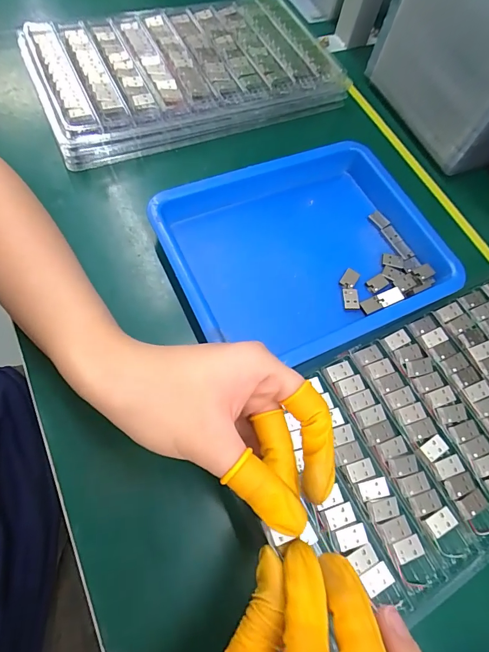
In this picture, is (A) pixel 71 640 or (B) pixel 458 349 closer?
(B) pixel 458 349

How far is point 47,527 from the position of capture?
360 mm

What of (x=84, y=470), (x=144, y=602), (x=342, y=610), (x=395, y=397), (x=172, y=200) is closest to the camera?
(x=342, y=610)

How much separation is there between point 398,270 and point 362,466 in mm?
165

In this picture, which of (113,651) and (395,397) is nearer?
(113,651)

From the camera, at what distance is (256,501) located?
161 millimetres

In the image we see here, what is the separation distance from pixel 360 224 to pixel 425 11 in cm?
23.1

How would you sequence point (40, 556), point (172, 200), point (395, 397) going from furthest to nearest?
point (40, 556), point (172, 200), point (395, 397)

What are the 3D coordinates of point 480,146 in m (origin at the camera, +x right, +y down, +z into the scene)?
(0.222, -0.169, 0.345)

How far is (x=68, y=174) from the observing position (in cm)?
33.0

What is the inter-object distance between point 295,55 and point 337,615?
1.525ft

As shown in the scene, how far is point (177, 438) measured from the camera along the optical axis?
16.4cm

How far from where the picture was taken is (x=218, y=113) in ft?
1.15

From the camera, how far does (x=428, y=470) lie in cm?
24.8

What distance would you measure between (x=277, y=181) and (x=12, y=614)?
0.43m

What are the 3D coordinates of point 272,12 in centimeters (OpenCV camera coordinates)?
(3.1, -35.0, 40.9)

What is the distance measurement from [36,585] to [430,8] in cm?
67.2

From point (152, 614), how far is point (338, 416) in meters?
0.16

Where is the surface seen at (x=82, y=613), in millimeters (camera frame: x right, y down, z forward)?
(-148, 263, 336)

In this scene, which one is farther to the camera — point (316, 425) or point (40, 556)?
point (40, 556)

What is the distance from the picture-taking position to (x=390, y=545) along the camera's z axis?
227 millimetres

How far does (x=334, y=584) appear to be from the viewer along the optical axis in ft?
0.49

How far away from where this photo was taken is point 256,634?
0.485 ft
